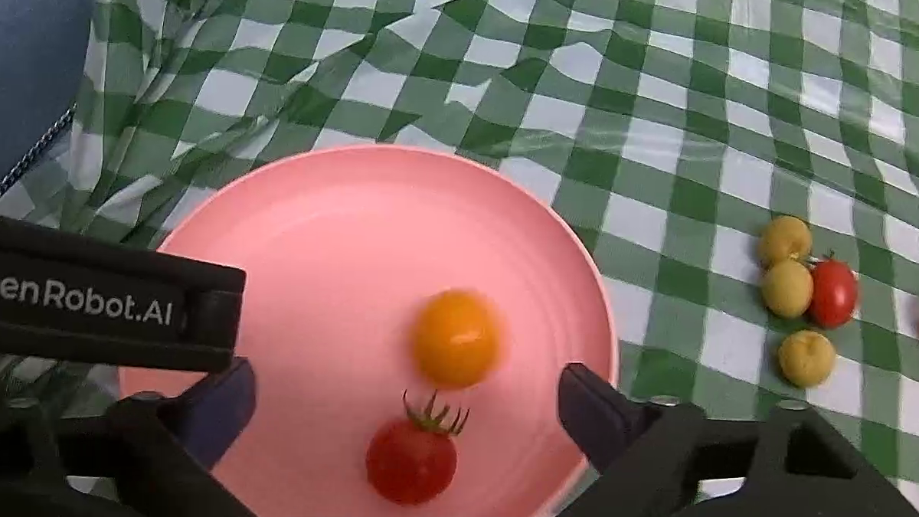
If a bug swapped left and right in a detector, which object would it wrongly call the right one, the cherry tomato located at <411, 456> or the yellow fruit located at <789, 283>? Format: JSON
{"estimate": "the cherry tomato"}
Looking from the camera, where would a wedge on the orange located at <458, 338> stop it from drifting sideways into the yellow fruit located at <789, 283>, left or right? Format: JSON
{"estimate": "right"}
